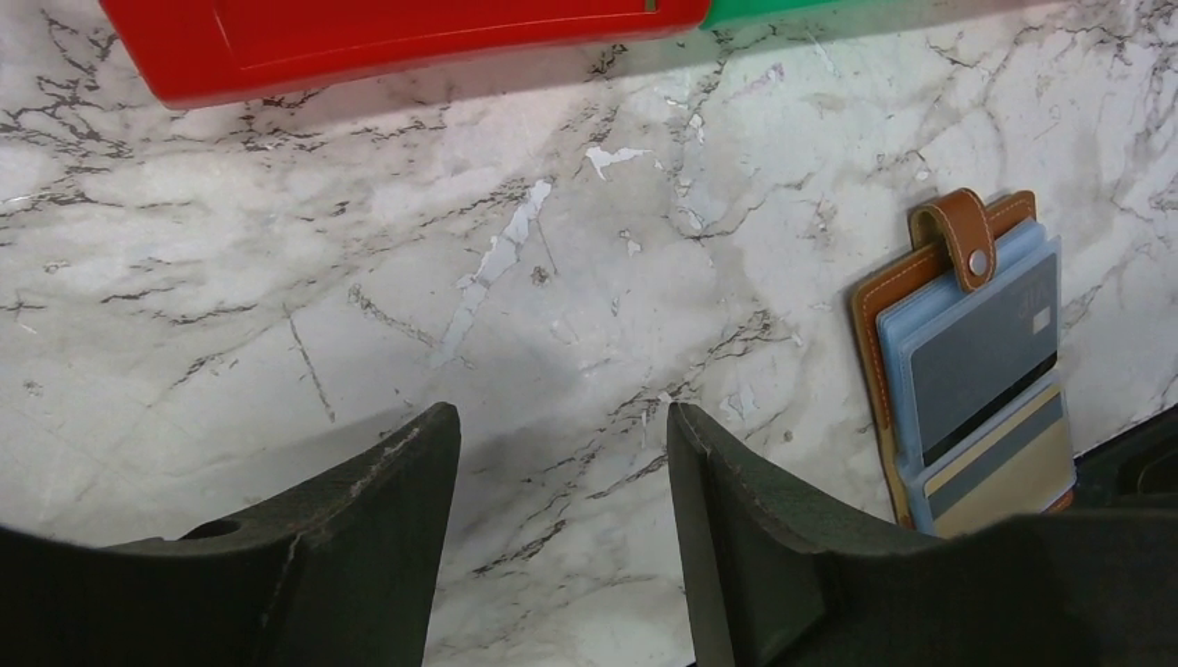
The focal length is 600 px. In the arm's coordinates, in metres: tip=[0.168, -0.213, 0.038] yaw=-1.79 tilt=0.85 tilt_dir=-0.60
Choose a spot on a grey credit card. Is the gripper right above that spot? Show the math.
Grey credit card: pixel (980, 353)
Going straight down, the gripper lands at: (530, 396)
Offset right in the picture: about 0.172 m
Offset up in the picture: about 0.006 m
Picture right, in the arm's axes = (cos(yaw), sin(yaw)) = (cos(-1.79), sin(-1.79)) = (-0.217, -0.976)
Picture up, in the arm's axes = (-sin(yaw), cos(yaw)) = (0.976, -0.217)
Move = offset right * picture right + offset up * picture up = 0.172 * (-0.217, -0.976) + 0.006 * (0.976, -0.217) = (-0.031, -0.169) m
Target = tip + move = (0.168, -0.213) + (-0.031, -0.169) = (0.137, -0.382) m
Length of the move = sqrt((-0.031)^2 + (-0.169)^2) = 0.172 m
Lined up (within 0.02 m)? 0.172 >= 0.02, so no
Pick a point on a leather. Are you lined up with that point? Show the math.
Leather: pixel (918, 267)
Going straight down, the gripper lands at: (530, 396)
Offset right in the picture: about 0.146 m
Offset up in the picture: about 0.038 m
Picture right, in the arm's axes = (cos(yaw), sin(yaw)) = (cos(-1.79), sin(-1.79)) = (-0.217, -0.976)
Picture up, in the arm's axes = (-sin(yaw), cos(yaw)) = (0.976, -0.217)
Move = offset right * picture right + offset up * picture up = 0.146 * (-0.217, -0.976) + 0.038 * (0.976, -0.217) = (0.005, -0.151) m
Target = tip + move = (0.168, -0.213) + (0.005, -0.151) = (0.173, -0.364) m
Length of the move = sqrt(0.005^2 + (-0.151)^2) = 0.151 m
Lined up (within 0.02 m)? 0.151 >= 0.02, so no
